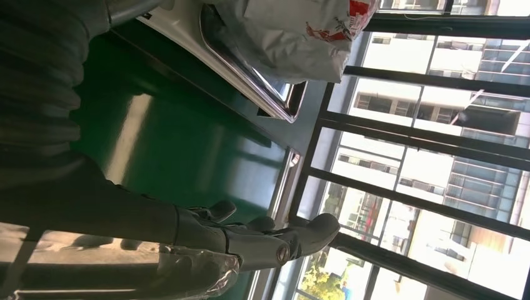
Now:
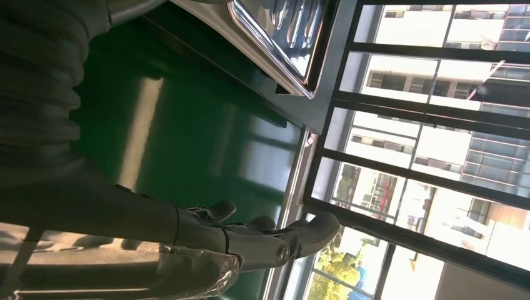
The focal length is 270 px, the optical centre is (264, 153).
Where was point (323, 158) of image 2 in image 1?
[309, 177]
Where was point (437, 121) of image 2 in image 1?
[421, 144]
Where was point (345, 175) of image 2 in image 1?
[332, 194]
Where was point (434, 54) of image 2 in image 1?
[418, 80]
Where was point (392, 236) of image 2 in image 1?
[376, 258]
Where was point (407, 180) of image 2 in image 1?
[391, 201]
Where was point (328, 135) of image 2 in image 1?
[315, 154]
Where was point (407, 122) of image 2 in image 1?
[392, 144]
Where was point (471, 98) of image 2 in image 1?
[453, 123]
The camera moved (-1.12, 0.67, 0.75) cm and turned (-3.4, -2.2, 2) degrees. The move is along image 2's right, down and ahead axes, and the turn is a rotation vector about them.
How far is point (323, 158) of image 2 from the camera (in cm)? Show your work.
Same point in image 1: (309, 177)
Lens distortion: small
Corrected for the turn = (309, 177) rotated by (3.4, 2.2, -2) degrees = (320, 159)
Parallax in x = 320 - 323 = -3 px, too small to triangulate
Depth by eye ≈ 227.2 cm
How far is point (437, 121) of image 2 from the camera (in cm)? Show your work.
Same point in image 1: (421, 144)
Lens distortion: small
Corrected for the turn = (421, 144) rotated by (3.4, 2.2, -2) degrees = (435, 122)
Parallax in x = 435 - 437 = -2 px, too small to triangulate
Depth by eye ≈ 211.9 cm
